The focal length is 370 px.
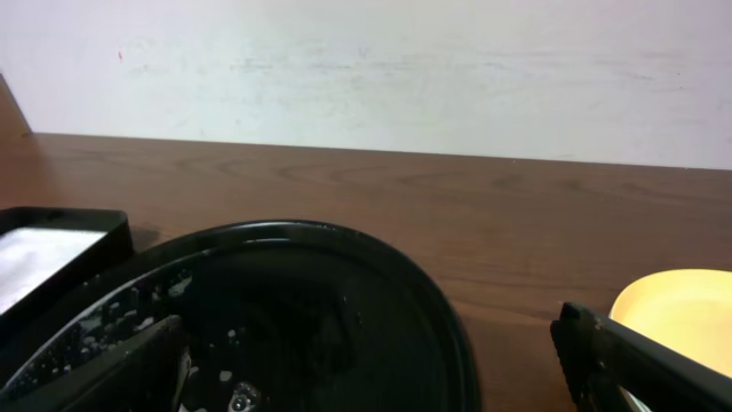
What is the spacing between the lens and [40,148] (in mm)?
758

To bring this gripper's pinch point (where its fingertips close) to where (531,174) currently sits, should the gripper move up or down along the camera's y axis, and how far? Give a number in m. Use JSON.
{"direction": "up", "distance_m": 0.077}

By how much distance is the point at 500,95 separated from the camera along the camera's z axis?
1.742 feet

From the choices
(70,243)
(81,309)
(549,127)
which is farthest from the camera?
(549,127)

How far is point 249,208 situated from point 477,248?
28.9 cm

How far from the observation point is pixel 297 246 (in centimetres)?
39.6

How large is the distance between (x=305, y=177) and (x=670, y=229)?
1.467 feet

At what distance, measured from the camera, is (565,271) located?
0.343 metres

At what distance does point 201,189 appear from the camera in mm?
547

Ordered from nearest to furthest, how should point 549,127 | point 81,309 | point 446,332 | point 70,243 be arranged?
point 446,332
point 81,309
point 70,243
point 549,127

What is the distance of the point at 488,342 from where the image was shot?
28.2 centimetres

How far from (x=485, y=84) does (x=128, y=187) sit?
1.838ft

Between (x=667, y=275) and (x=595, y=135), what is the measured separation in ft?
0.955

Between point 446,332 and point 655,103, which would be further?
point 655,103

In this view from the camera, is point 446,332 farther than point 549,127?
No

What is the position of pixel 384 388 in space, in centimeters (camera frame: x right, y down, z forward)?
(1.5, 12.6, 25.2)

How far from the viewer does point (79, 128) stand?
0.819m

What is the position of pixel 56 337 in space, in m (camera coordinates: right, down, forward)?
(-0.257, 0.111, 0.308)

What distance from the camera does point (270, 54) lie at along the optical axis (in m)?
0.604

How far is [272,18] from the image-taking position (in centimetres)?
57.5

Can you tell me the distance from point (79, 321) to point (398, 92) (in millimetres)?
480

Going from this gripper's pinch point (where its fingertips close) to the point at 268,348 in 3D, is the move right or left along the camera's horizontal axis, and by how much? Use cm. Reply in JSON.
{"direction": "left", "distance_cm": 7.3}

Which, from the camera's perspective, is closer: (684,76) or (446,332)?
(446,332)

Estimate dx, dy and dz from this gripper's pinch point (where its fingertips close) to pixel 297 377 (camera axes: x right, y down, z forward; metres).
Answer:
(-0.046, 0.089, 0.170)

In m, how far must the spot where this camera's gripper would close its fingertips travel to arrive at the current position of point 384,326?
0.213

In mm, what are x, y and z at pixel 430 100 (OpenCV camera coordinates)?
(103, -158, 564)

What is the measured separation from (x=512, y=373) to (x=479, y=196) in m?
0.257
